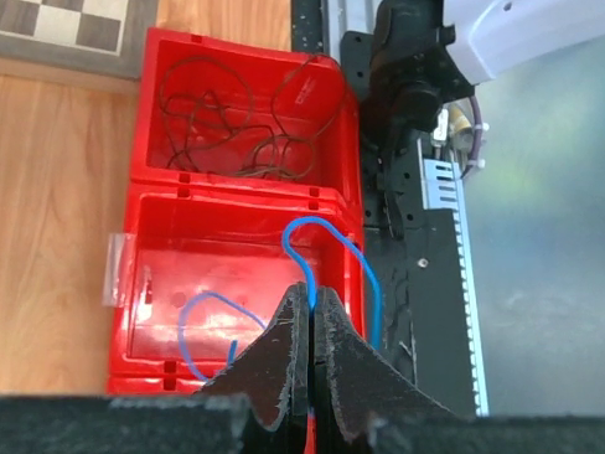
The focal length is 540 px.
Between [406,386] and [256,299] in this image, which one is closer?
[406,386]

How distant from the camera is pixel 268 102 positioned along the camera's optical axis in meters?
0.45

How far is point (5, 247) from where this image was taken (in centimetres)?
38.4

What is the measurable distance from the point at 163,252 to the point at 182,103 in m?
0.12

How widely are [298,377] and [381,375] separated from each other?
1.4 centimetres

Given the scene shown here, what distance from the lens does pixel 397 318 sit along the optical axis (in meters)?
0.45

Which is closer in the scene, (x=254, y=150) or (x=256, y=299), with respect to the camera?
(x=256, y=299)

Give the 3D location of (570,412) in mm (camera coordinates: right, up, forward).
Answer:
(242, -167, 471)

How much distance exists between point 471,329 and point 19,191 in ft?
1.25

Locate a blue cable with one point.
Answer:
(310,221)

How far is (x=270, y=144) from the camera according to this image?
18.26 inches

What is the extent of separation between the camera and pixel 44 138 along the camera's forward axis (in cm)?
41.7

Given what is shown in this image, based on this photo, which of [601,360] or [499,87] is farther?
[499,87]

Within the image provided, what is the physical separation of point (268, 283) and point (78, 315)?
141 mm

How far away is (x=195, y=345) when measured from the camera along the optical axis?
1.302 feet

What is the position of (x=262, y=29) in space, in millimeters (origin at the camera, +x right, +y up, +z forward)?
(-38, 186, 508)

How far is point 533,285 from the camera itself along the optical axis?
1.626ft

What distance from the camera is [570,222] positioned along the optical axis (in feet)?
1.75
